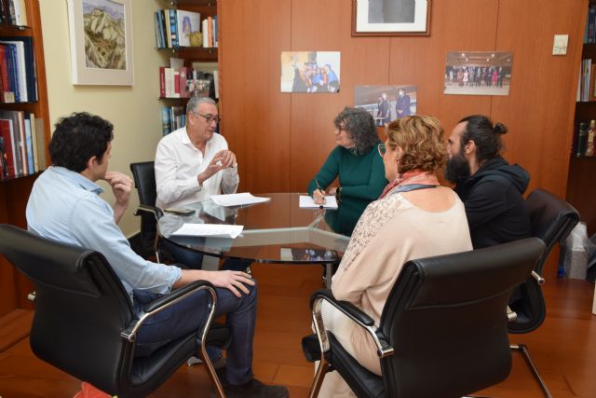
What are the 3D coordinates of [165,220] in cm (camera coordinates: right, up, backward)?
(-67, -11, -255)

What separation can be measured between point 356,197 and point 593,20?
2.42 meters

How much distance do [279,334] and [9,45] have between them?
214 centimetres

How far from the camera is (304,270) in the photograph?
3953 millimetres

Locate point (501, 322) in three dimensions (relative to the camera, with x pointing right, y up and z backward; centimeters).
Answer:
(65, -39, -161)

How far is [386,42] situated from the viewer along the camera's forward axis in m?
3.89

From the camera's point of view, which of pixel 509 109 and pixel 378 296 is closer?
pixel 378 296

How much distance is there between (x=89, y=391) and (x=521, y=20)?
12.0ft

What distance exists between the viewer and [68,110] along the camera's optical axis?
10.7 ft

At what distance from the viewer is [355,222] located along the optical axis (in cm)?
255

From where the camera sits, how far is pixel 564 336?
2977 millimetres

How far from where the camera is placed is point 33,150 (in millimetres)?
2842

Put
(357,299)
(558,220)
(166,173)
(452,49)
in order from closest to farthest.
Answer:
(357,299) → (558,220) → (166,173) → (452,49)

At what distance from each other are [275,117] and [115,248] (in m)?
2.61

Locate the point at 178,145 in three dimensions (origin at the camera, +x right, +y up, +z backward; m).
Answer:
(-0.78, 0.35, -3.32)

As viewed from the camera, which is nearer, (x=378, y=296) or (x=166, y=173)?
(x=378, y=296)

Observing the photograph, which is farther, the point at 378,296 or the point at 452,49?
the point at 452,49

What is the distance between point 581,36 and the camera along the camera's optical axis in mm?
3625

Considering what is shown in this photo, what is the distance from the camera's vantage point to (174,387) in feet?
7.80

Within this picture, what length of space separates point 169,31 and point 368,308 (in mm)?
3480

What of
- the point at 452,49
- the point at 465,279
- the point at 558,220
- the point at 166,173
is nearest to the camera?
the point at 465,279

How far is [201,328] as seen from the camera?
1799 millimetres

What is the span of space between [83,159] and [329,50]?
2.58m
